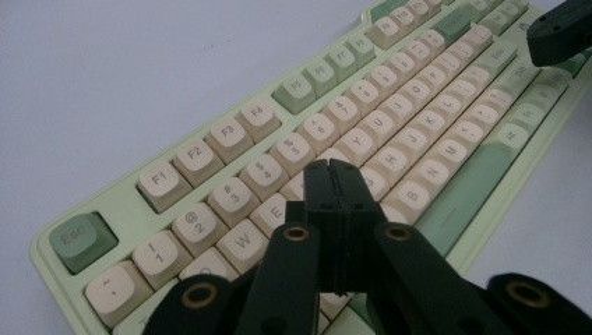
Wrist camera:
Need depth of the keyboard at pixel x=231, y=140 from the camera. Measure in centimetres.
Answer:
14.7 cm
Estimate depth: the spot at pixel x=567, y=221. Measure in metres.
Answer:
0.172 m
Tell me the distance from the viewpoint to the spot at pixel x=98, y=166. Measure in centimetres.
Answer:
18.0 cm
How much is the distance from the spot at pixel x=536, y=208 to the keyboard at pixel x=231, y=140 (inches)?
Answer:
7.0 in
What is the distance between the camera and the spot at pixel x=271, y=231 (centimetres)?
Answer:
13.1 cm
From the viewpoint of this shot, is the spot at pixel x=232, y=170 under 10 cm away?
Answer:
no
